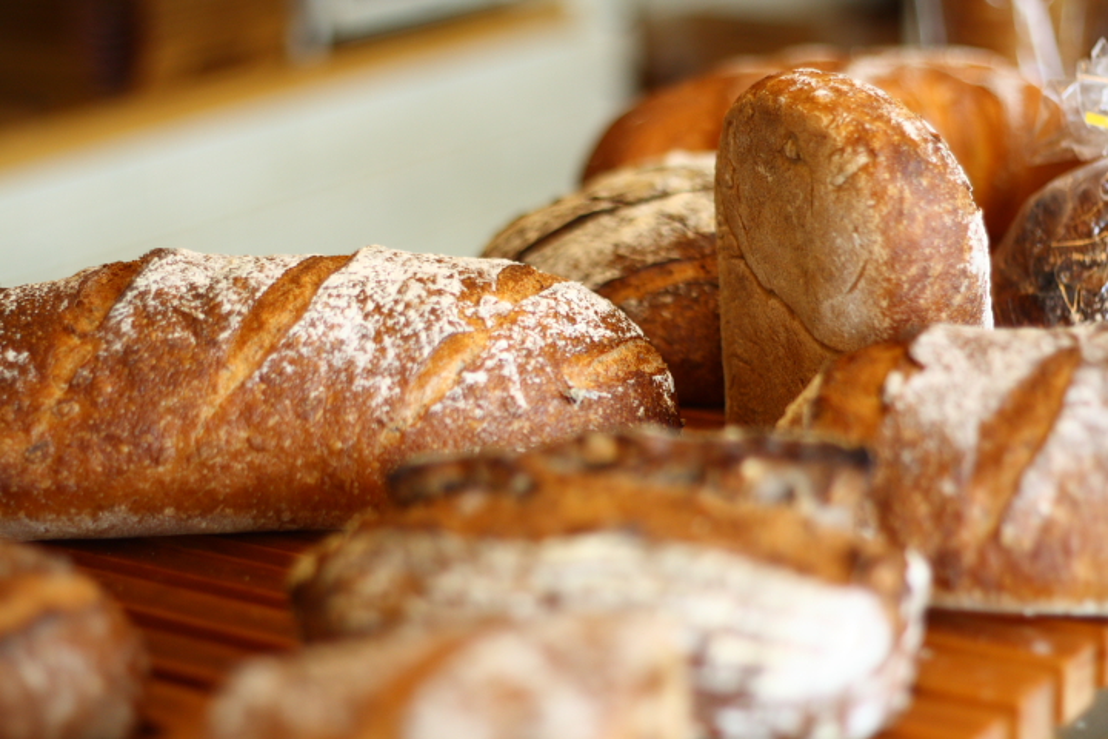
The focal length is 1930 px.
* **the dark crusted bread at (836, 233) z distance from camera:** 87.1 centimetres
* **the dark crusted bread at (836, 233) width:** 12.8 centimetres
